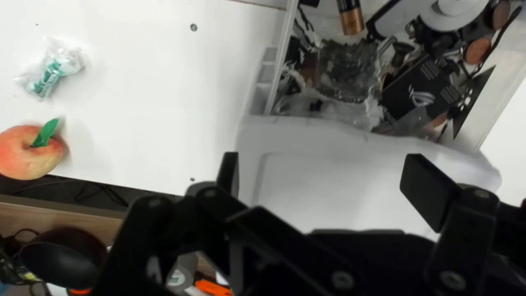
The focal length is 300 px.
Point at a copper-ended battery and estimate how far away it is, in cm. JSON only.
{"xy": [351, 21], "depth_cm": 19.7}
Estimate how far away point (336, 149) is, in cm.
19.3
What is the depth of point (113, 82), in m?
0.373
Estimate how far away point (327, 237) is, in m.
0.091
